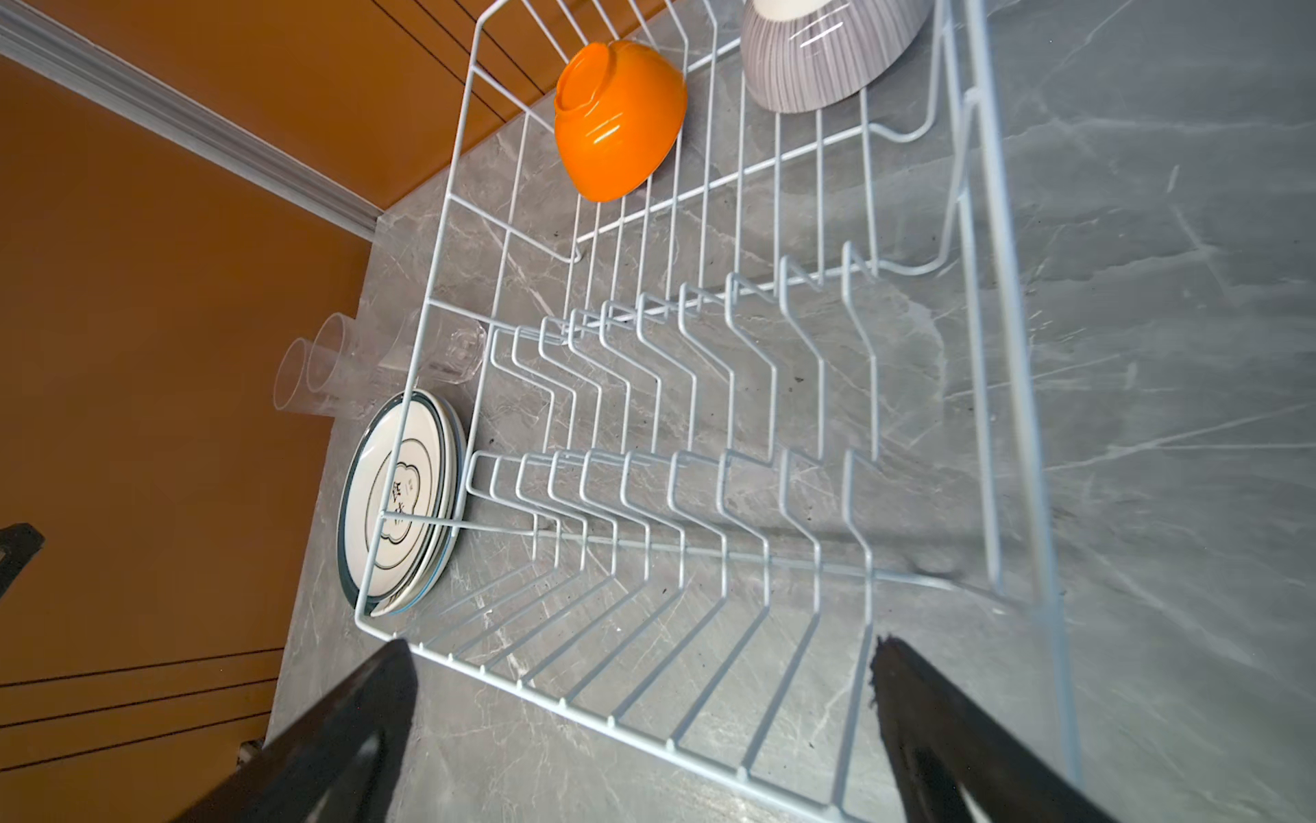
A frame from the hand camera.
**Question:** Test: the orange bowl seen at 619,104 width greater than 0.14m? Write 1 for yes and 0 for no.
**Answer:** 0

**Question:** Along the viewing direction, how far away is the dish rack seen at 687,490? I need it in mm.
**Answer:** 300mm.

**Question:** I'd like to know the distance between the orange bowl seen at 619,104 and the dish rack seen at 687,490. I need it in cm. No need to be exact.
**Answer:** 26cm.

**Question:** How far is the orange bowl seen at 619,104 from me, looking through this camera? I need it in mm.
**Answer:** 326mm.

